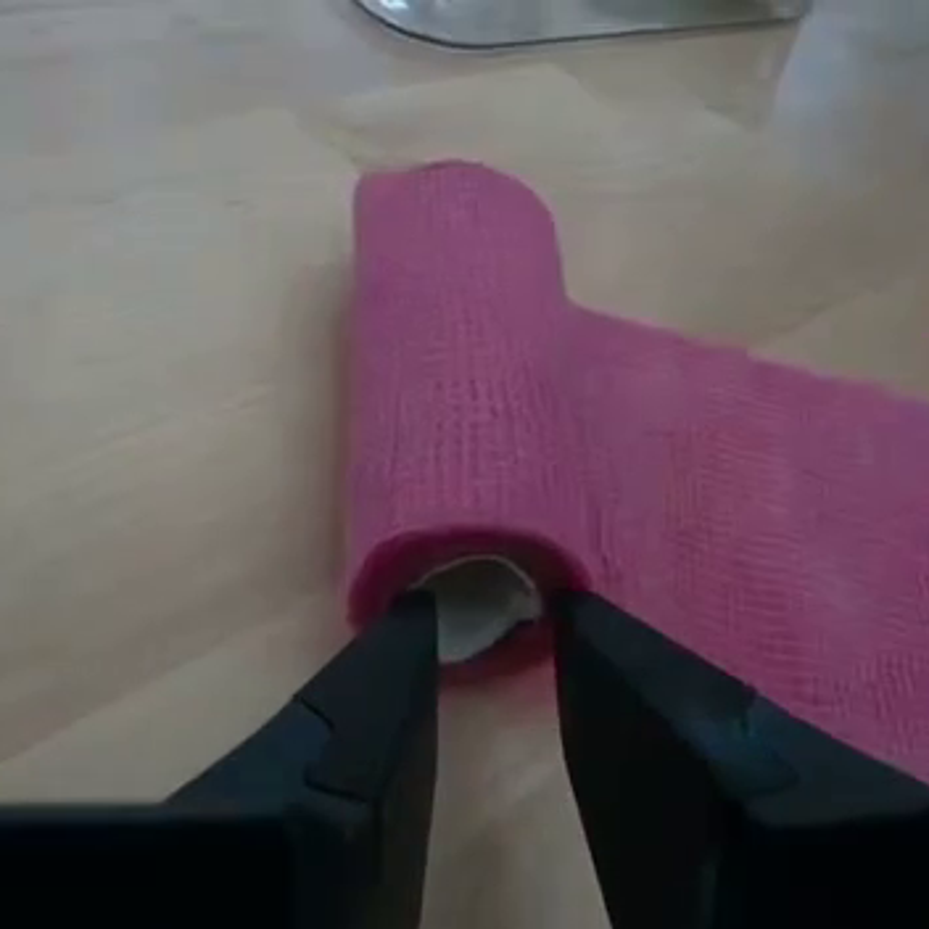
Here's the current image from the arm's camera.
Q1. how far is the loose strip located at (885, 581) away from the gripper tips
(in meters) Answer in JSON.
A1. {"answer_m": 0.100}

